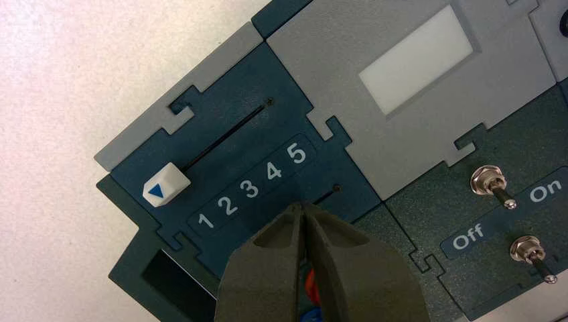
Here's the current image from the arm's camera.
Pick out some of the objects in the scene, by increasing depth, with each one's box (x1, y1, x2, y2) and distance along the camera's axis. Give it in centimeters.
- modular control panel: [95, 0, 568, 321], 14.2 cm
- metal toggle switch: [470, 165, 517, 209], 14.4 cm
- metal toggle switch: [510, 235, 557, 284], 15.8 cm

